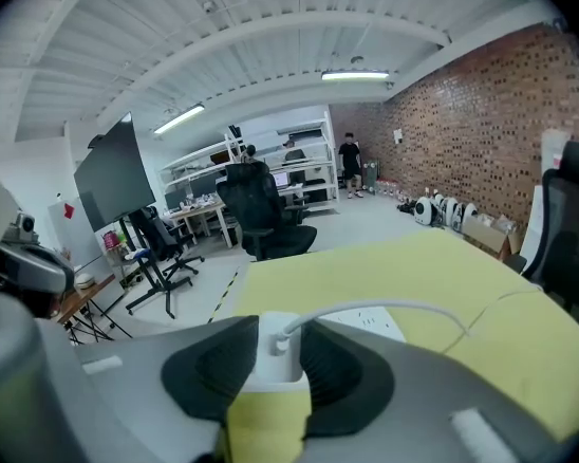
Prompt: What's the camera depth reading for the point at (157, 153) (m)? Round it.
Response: 3.0

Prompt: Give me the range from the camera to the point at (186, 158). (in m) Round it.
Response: 2.8

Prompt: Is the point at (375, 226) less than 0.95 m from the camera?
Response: No.

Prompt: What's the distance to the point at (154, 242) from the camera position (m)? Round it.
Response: 1.5

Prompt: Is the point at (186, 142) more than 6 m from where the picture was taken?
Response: No.

